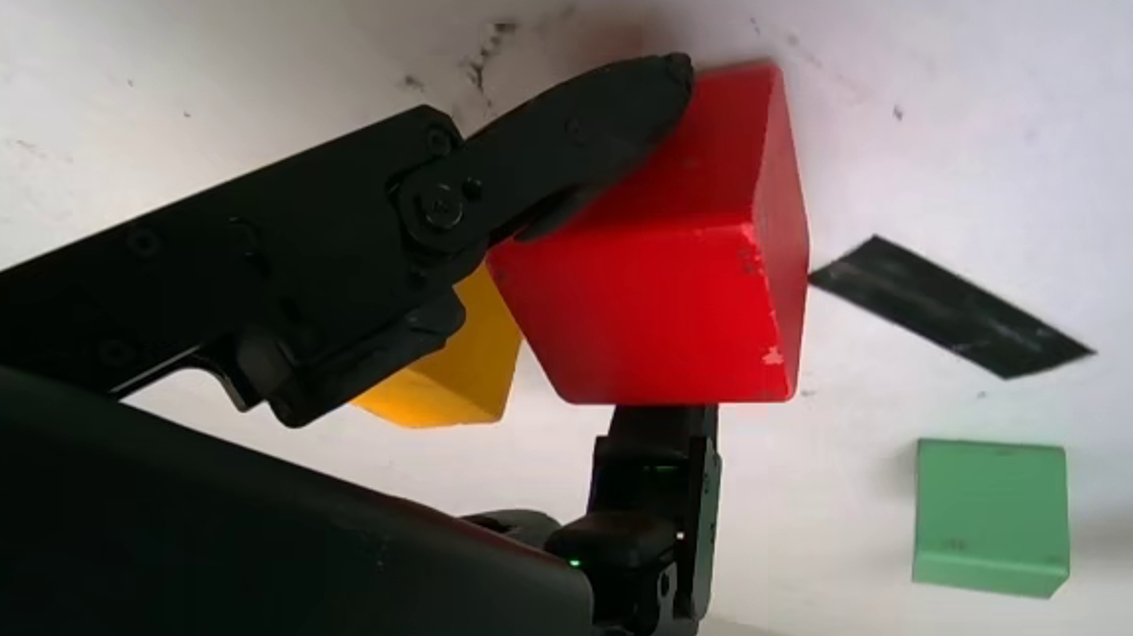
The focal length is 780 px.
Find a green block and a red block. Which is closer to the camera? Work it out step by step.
Green block: at (991, 528), depth ≈ 27.4 cm
Red block: at (723, 232), depth ≈ 11.0 cm
Comparison: 11.0 < 27.4
Closer: red block
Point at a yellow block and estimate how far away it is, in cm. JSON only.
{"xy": [456, 386], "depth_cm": 21.5}
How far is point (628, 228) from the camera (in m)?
0.12
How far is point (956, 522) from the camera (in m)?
0.28
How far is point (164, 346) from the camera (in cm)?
7.4
